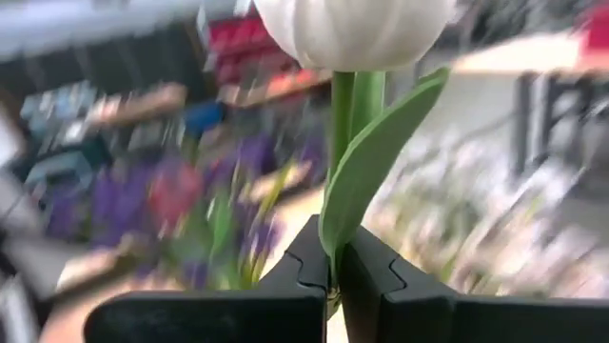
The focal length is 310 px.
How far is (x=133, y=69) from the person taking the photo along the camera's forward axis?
371.8 cm

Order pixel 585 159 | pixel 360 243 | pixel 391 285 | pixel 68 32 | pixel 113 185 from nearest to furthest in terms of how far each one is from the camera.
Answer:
pixel 391 285 → pixel 360 243 → pixel 113 185 → pixel 585 159 → pixel 68 32

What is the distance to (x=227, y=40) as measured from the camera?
401.7 cm

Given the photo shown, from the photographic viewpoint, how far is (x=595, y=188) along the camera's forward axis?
180.4 cm

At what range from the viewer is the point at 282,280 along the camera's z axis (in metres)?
0.06

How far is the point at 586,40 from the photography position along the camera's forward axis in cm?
146.3

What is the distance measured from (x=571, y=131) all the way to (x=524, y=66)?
3.145 feet

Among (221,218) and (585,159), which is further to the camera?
(585,159)

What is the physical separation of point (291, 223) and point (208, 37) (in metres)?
3.89

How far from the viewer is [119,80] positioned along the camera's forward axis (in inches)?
144.41

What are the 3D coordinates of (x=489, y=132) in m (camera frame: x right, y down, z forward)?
(1.691, -0.374, 2.819)

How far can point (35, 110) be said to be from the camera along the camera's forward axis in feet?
7.25

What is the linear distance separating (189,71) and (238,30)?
836mm

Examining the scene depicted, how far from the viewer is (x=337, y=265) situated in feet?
0.28

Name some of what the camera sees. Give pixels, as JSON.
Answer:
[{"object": "white tulip", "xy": [354, 29]}]

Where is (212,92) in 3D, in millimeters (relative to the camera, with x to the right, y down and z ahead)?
(-1244, -1070, 4078)

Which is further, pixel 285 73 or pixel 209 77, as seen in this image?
pixel 209 77

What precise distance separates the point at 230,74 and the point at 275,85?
3.654 feet
